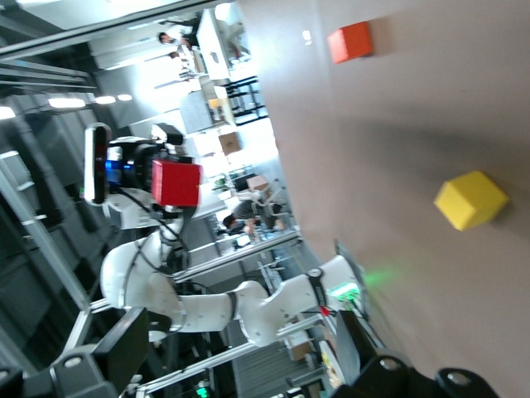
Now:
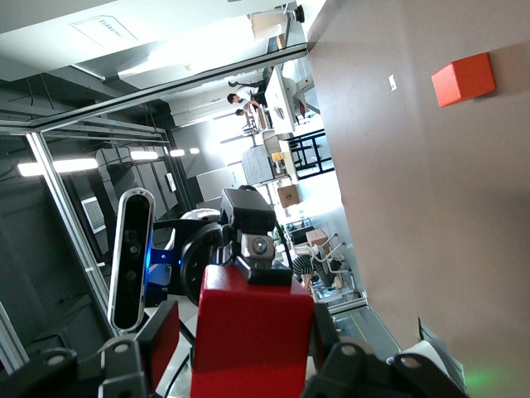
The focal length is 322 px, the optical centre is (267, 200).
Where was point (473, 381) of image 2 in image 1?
[370, 278]
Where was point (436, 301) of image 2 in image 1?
[345, 222]
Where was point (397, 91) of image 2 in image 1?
[312, 45]
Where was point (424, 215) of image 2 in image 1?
[334, 153]
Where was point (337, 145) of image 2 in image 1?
[268, 92]
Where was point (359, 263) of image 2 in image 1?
[292, 200]
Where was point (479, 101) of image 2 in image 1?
[361, 60]
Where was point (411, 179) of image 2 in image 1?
[325, 123]
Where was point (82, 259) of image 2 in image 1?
[19, 213]
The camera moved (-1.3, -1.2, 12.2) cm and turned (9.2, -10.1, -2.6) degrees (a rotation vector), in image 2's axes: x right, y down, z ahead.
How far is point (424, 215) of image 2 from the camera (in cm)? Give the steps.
Match in image 1: (334, 153)
Lens distortion: small
Without the rotation = (334, 153) rotated by (-9.2, 10.1, 2.6) degrees = (396, 209)
Shift in x = 396 - 424 = -28 px
Pixels from centre = 396 - 267 = 129 px
Depth = (focal length × move right - pixels from centre × move ahead) / shift = (322 × (-1.3) - 129 × 12.2) / (-28) = (-418.6 - 1573.8) / (-28) = -1992.4 / (-28) = 71.2 cm
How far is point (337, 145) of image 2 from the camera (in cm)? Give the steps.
Match in image 1: (268, 92)
Lens distortion: small
Without the rotation = (268, 92) rotated by (-9.2, 10.1, 2.6) degrees = (328, 147)
Shift in x = 328 - 337 = -9 px, too small to triangulate
Depth by eye ≈ 126.8 cm
